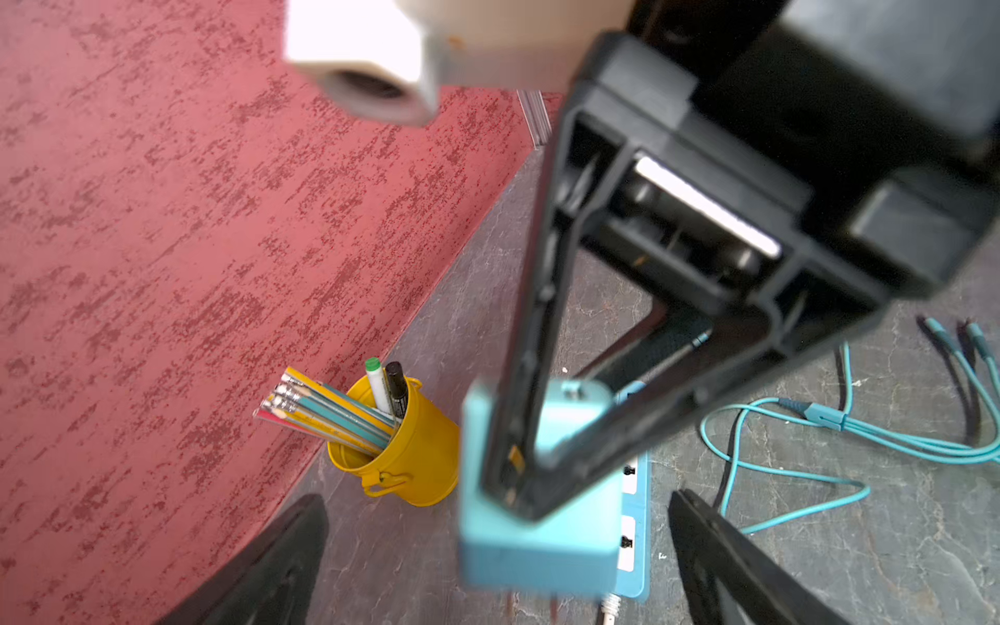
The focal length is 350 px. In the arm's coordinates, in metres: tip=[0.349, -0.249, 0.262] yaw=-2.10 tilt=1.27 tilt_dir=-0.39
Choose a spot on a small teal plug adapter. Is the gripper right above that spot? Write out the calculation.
Small teal plug adapter: at (535, 551)
Going straight down, the gripper lands at: (496, 508)
Offset right in the picture ≈ 0.011 m
Offset up in the picture ≈ -0.011 m
Picture right, in the arm's axes = (cos(yaw), sin(yaw)) = (cos(-2.10), sin(-2.10)) = (-0.505, -0.863)
Picture up, in the arm's axes = (-sin(yaw), cos(yaw)) = (0.863, -0.505)
Move = offset right · picture right + offset up · picture up = 0.011 · (-0.505, -0.863) + (-0.011) · (0.863, -0.505) = (-0.015, -0.004) m
Goal = tip + move = (0.349, -0.249) + (-0.015, -0.004) = (0.334, -0.253) m
Length of the move = √((-0.015)² + (-0.004)²) = 0.016 m
Lined up (within 0.02 m)? 0.016 < 0.02, so yes
